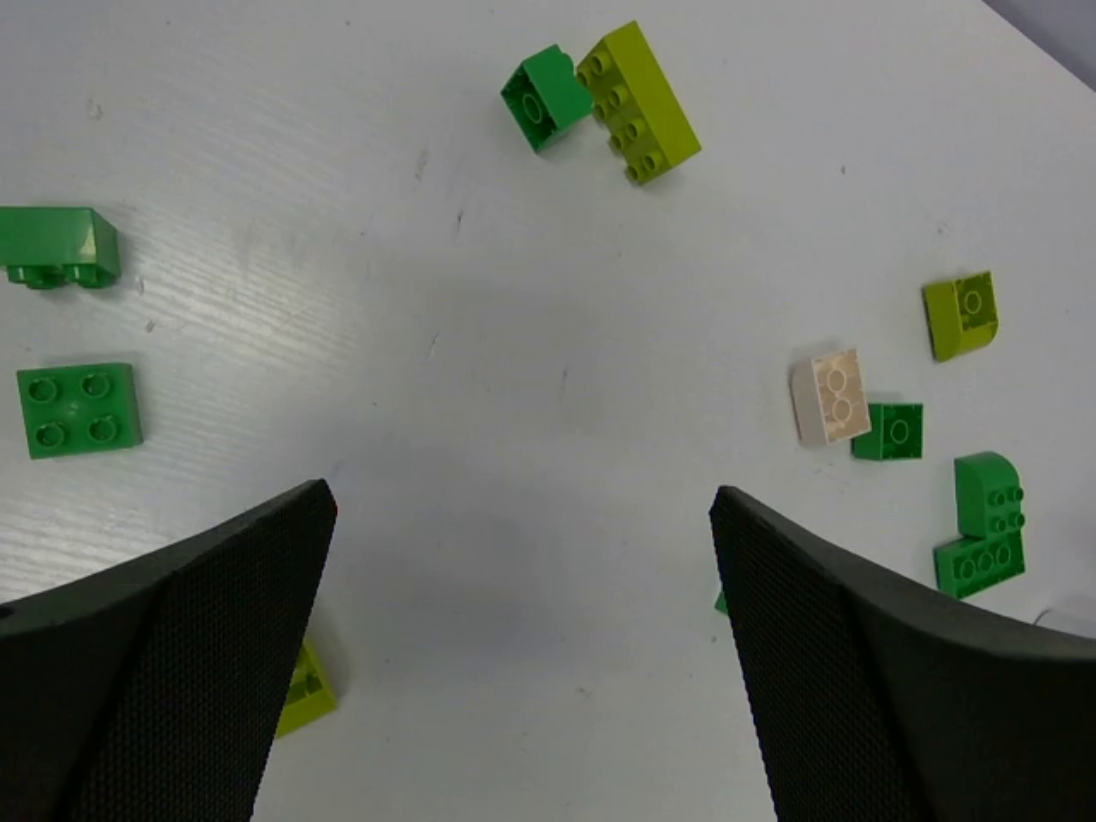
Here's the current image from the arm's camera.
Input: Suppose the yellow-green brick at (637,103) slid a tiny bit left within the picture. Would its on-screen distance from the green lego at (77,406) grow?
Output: no
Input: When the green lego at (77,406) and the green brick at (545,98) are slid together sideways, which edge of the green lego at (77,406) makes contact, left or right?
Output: right
